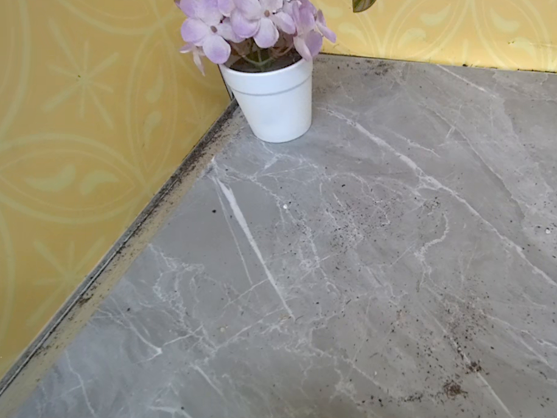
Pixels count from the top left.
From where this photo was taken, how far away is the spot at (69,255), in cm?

Roughly 33.7 cm.

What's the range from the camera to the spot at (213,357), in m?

The depth is 0.224 m.

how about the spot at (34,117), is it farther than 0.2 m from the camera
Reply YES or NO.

YES.

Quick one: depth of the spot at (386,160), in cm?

Approximately 30.7 cm.

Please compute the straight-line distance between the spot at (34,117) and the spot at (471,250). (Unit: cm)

Estimated: 28.2 cm.

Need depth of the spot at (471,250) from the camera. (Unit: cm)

The camera is 22.9 cm from the spot at (471,250).

